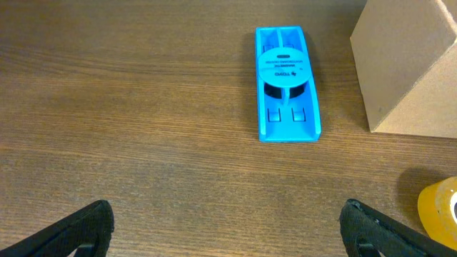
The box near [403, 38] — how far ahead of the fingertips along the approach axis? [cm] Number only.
11.5
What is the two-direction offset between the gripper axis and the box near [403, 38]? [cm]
right: 13.2 / up: 5.8
